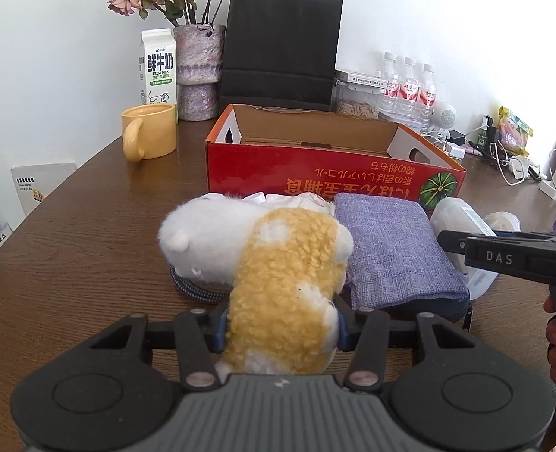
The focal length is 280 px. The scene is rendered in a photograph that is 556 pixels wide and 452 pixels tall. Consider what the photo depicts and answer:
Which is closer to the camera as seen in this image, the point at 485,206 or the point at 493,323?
the point at 493,323

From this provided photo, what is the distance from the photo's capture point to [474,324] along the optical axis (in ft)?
0.617

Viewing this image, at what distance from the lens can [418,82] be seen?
62.1cm

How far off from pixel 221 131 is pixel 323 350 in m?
0.307

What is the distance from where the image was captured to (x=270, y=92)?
0.582 m

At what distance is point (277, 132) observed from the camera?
489 millimetres

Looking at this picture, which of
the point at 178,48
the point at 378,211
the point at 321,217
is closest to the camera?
the point at 321,217

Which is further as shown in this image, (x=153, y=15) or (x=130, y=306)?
(x=153, y=15)

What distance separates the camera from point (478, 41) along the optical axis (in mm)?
545

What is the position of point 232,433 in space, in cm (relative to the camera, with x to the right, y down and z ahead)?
(-0.9, 3.9, 4.2)

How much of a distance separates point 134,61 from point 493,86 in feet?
3.638

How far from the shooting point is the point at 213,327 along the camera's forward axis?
0.095 m

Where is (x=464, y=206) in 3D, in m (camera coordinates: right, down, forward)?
(0.177, -0.019, 0.221)

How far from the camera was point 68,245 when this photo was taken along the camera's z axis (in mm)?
230

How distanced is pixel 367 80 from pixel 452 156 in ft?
0.979

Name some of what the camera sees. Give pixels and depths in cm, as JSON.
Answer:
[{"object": "plush toy", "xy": [285, 279], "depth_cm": 11.4}]

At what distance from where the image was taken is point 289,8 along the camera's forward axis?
47.4 cm

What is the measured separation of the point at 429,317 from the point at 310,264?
57 millimetres
